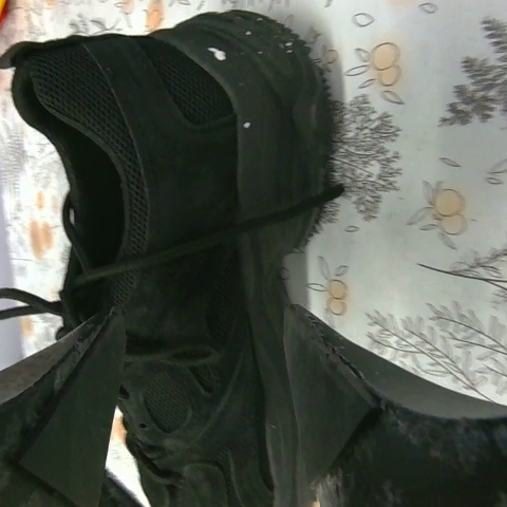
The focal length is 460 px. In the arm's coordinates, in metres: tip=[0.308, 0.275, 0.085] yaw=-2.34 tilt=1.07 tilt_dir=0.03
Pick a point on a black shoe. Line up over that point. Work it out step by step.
Black shoe: pixel (198, 127)
Spot straight below the gripper: (353, 276)
Gap right in the picture ≈ -0.019 m
Gap up in the picture ≈ 0.060 m
Picture right, in the arm's axes = (cos(yaw), sin(yaw)) = (cos(-2.34), sin(-2.34)) = (-0.696, -0.718)
Picture up, in the arm's axes = (-sin(yaw), cos(yaw)) = (0.718, -0.696)
Move = gap right × picture right + gap up × picture up = -0.019 × (-0.696, -0.718) + 0.060 × (0.718, -0.696) = (0.056, -0.028) m
Goal = tip + move = (0.308, 0.275) + (0.056, -0.028) = (0.364, 0.247) m
Distance to move = √(0.056² + (-0.028)²) = 0.063 m
Lined up before moving (within 0.02 m)? 0.063 ≥ 0.02, so no
